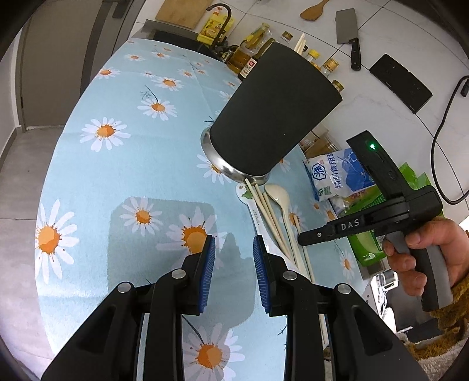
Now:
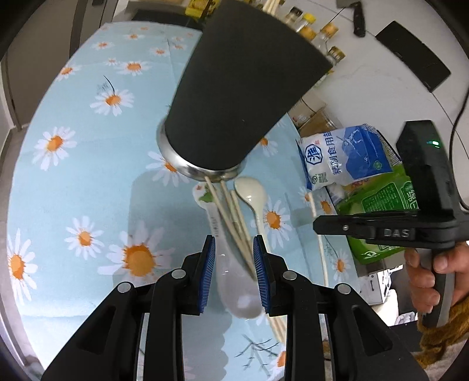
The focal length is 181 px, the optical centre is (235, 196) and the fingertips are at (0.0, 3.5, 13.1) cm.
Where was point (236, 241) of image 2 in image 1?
[273, 231]
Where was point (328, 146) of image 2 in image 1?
[330, 165]
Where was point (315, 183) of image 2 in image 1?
[321, 195]
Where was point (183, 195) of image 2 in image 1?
[229, 191]
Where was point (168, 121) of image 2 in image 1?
[214, 132]
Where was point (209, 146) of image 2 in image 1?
[253, 154]
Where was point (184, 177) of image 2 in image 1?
[227, 178]
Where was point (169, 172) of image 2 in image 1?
[215, 173]
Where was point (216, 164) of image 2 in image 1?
[254, 170]
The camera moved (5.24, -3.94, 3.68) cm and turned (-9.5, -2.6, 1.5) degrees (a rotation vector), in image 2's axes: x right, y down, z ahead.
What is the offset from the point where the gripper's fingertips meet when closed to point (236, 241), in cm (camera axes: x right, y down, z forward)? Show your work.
Same point in image 1: (273, 231)
Lens distortion: small
Corrected for the turn = (273, 231) rotated by (9.5, 2.6, -1.5) degrees = (281, 200)
Parallax in x = 281 - 236 = 45 px
Pixels from centre = 281 - 235 = 46 px
Depth = (focal length × move right - pixels from centre × move ahead) / parallax = (181 × 5.24 - 46 × 3.68) / 45 = (948.44 - 169.28) / 45 = 779.16 / 45 = 17.3 cm
Right of the camera ≈ 0.1 cm
Down from the camera ≈ 4.5 cm
Offset = (right, down, depth) - fingertips = (0.1, 4.5, 17.3) - (0.0, 3.5, 13.1) = (0.1, 1.0, 4.2) cm
Would closing now pinch that exact spot? no
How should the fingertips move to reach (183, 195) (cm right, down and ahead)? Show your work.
Same point in image 1: (229, 191)
Lens distortion: small
Corrected for the turn = (229, 191) rotated by (9.5, 2.6, -1.5) degrees = (237, 161)
Parallax in x = 237 - 183 = 54 px
Pixels from centre = 237 - 235 = 2 px
Depth = (focal length × move right - pixels from centre × move ahead) / parallax = (181 × 5.24 - 2 × 3.68) / 54 = (948.44 - 7.36) / 54 = 941.08 / 54 = 17.4 cm
Right of the camera = (x - centre x) × depth / focal length = (183 - 235) × 17.4 / 181 = -5.0 cm
Down from the camera = (y - centre y) × depth / focal length = (195 - 196) × 17.4 / 181 = -0.1 cm
Offset = (right, down, depth) - fingertips = (-5.0, -0.1, 17.4) - (0.0, 3.5, 13.1) = (-5.0, -3.6, 4.3) cm
Would closing now pinch that exact spot? no
